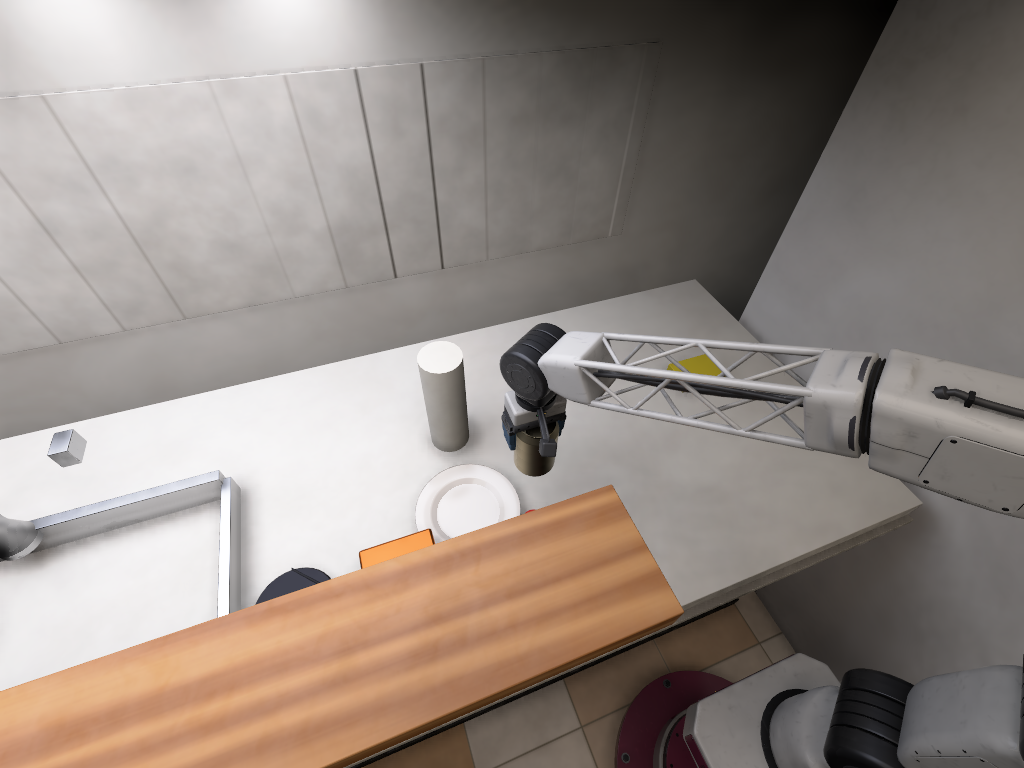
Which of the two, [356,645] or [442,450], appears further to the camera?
[442,450]

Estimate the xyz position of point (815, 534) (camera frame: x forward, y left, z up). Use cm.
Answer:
(99.7, -63.3, -31.4)

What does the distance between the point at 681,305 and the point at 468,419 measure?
78.0cm

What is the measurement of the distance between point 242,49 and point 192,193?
1.134 ft

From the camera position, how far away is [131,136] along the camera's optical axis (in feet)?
3.333

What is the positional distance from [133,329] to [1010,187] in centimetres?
199.1

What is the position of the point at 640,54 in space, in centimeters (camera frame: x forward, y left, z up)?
(126.8, -34.1, 87.4)

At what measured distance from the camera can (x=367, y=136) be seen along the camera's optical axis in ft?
3.862

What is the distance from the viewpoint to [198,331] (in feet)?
4.575

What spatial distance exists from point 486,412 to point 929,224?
1.016 metres

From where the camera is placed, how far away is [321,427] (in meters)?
1.150

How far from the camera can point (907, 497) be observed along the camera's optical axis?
105.9 cm

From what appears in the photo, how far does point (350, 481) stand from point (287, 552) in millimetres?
183

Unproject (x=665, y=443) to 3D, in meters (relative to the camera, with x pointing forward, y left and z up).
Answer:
(1.141, -0.366, -0.142)

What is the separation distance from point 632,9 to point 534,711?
203.7cm

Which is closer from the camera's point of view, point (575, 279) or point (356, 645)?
point (356, 645)

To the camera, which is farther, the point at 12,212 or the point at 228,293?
the point at 228,293

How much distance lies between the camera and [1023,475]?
1.206ft

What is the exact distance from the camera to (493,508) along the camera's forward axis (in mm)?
1015

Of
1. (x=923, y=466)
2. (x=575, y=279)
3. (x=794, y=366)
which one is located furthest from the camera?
(x=575, y=279)

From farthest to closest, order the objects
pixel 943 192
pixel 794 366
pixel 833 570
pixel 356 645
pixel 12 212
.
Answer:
pixel 833 570, pixel 12 212, pixel 943 192, pixel 356 645, pixel 794 366

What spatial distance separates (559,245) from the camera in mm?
1630

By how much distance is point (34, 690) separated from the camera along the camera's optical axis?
19.49 inches
